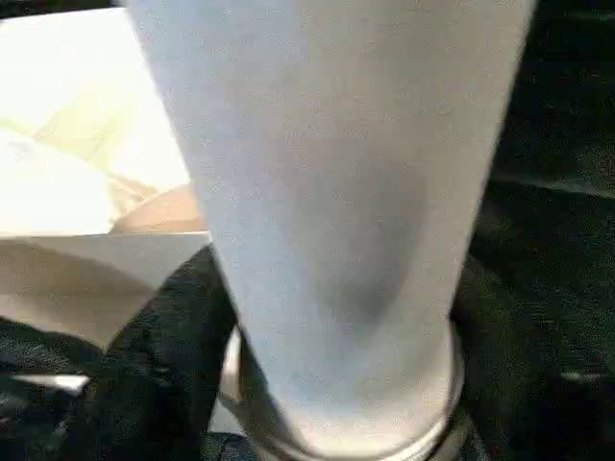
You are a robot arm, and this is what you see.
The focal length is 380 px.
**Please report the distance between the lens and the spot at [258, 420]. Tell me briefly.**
Roughly 87mm.

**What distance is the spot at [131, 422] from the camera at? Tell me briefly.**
About 60mm from the camera.

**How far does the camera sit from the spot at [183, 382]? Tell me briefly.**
Roughly 68mm.

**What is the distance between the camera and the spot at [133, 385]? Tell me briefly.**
62mm.

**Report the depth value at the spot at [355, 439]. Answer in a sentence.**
The depth is 81mm.

